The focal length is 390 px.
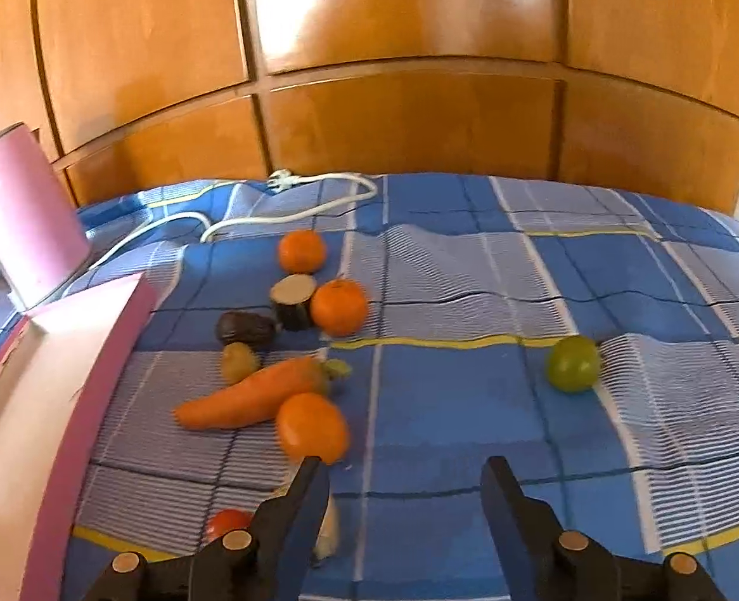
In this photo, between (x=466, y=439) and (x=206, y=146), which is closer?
(x=466, y=439)

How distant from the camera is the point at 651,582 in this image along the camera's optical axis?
0.05 m

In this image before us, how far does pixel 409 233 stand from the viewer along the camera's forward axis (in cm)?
35.7

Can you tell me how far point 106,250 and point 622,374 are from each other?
1.961 ft

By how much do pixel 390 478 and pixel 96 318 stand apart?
12.64 inches

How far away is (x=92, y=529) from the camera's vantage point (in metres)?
0.15

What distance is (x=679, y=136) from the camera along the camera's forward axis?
404mm

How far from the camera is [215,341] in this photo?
27.0 centimetres

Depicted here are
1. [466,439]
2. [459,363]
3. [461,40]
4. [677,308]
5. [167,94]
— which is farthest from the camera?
[167,94]

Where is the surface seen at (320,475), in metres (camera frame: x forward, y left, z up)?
(0.102, 0.015, -0.049)

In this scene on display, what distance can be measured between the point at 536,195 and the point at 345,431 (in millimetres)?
373

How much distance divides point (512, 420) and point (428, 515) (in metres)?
0.07

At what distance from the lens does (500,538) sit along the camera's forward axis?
0.271ft

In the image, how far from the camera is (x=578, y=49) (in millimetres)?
369

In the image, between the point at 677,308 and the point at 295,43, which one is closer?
the point at 677,308

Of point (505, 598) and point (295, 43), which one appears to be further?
point (295, 43)

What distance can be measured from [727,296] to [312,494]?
1.291 ft

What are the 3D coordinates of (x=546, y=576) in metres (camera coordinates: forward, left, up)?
(0.057, -0.035, -0.053)

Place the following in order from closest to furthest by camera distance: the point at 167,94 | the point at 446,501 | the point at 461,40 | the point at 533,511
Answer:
the point at 533,511 → the point at 446,501 → the point at 461,40 → the point at 167,94

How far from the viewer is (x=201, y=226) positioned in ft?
1.48

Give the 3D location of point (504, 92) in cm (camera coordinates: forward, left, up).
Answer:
(42.5, -16.1, 27.1)

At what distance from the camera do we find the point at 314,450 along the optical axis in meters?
0.17

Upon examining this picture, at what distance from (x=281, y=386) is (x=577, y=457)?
0.507 feet
